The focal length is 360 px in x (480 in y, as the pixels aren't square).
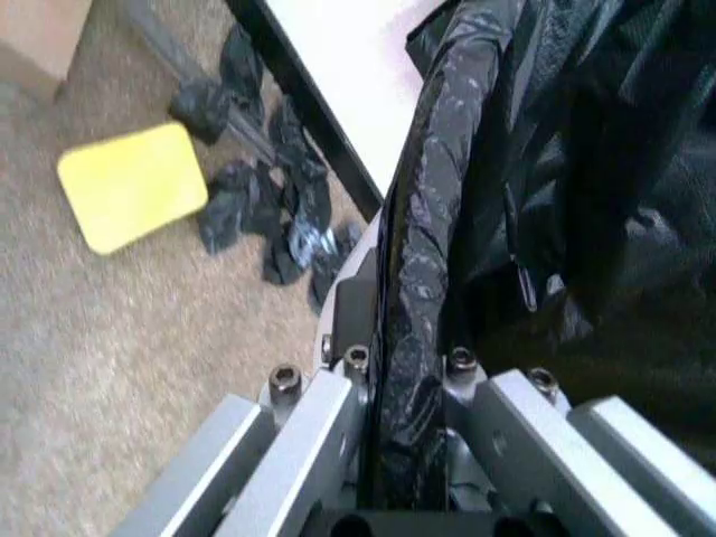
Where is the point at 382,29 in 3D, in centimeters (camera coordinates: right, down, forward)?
(2.7, -18.6, 36.8)

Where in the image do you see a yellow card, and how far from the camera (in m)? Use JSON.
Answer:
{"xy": [132, 187], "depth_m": 0.330}

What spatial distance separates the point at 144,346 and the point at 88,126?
0.530ft

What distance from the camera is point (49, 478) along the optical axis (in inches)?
11.81

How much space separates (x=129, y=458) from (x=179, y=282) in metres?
0.135

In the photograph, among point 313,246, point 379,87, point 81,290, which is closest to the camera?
point 81,290

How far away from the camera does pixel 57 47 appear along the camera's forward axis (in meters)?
0.268

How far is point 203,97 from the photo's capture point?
0.368 metres

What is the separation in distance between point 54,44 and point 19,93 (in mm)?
61

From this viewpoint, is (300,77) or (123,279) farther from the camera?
(300,77)

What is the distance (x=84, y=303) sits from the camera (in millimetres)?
322

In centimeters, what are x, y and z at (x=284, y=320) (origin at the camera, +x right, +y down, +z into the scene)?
(-9.5, 4.9, 48.7)

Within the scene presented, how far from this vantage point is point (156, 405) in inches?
14.30

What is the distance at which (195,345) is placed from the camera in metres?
0.395

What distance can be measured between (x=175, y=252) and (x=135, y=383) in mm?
104

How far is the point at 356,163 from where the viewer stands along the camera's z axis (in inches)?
20.41

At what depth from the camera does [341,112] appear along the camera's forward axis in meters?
0.466

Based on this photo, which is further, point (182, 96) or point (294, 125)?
point (294, 125)

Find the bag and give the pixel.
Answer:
(420, 281)
